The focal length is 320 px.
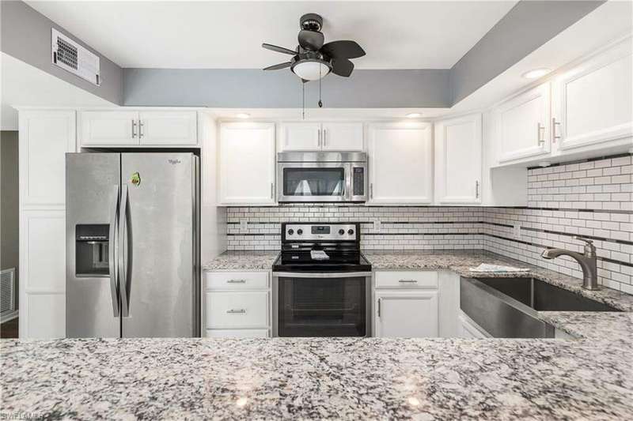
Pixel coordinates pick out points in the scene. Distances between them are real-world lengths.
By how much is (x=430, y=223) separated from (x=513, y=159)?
108 centimetres

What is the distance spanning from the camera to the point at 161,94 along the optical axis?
2.47 meters

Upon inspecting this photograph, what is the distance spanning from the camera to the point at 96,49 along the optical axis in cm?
216

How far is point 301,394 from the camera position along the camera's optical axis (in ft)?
2.20

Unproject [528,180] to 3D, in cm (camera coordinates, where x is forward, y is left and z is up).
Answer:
(250, -168, 24)

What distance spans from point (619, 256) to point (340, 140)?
6.46 feet

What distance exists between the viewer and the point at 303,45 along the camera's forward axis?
1732 mm

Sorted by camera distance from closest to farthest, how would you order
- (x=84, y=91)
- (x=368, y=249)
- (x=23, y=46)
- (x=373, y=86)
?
(x=23, y=46)
(x=84, y=91)
(x=373, y=86)
(x=368, y=249)

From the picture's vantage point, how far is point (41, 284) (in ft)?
7.93

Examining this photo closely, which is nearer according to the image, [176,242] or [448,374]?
[448,374]

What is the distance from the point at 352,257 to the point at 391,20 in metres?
1.83

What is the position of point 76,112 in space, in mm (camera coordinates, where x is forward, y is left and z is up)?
(2445, 1861, 760)

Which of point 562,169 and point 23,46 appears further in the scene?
point 562,169

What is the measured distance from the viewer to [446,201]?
2.70 meters

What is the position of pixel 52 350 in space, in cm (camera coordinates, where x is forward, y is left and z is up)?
(88, 73, -39)

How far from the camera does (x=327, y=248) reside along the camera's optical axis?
2.95m

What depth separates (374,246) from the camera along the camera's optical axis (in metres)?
3.13

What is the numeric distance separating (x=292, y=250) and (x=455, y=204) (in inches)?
58.3

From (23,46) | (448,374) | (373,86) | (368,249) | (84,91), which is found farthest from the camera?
(368,249)

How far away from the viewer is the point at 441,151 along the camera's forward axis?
2713mm

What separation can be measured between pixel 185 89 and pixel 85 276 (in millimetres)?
1568

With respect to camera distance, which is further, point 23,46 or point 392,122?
point 392,122

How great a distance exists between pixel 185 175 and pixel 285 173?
2.63 feet
